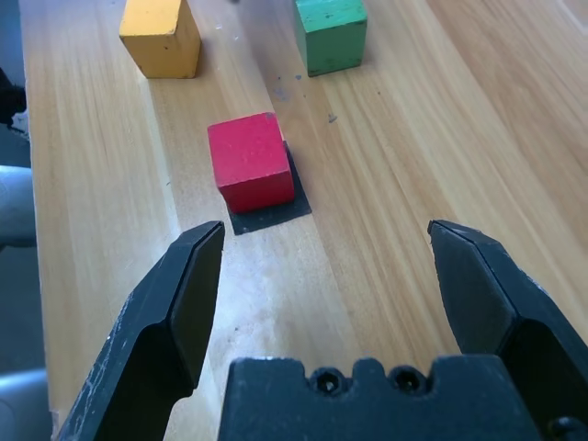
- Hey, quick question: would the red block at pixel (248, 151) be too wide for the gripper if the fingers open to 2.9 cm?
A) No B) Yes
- B
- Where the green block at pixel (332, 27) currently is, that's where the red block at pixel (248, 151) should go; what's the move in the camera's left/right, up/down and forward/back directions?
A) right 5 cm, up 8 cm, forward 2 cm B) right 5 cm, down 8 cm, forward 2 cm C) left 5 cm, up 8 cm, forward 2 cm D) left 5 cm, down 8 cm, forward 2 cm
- A
